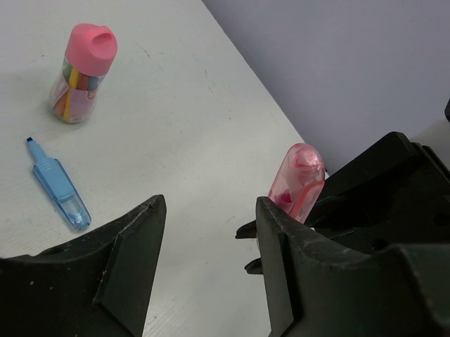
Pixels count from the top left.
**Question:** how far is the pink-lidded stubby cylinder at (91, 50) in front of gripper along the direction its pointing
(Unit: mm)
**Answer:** around 162 mm

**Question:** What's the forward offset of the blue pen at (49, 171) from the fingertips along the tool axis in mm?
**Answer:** around 100 mm

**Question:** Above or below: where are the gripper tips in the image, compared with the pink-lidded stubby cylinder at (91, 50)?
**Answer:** below

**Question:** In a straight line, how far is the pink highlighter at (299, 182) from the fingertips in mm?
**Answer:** around 56 mm

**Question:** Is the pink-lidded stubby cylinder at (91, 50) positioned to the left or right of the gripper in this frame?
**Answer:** left

